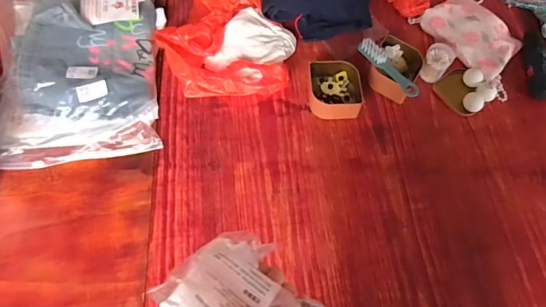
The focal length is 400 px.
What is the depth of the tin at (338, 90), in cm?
79.7
